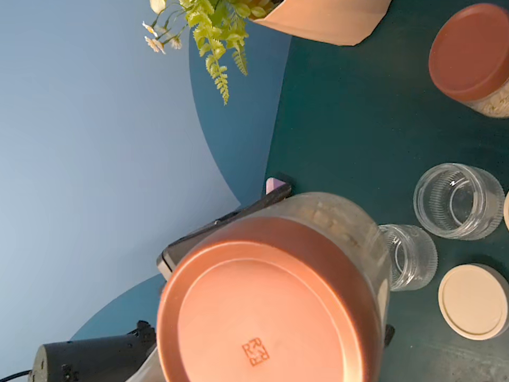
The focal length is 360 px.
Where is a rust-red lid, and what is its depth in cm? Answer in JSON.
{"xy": [480, 41], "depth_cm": 33.1}
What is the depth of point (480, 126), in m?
0.435
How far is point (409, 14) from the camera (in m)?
0.527
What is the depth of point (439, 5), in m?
0.490
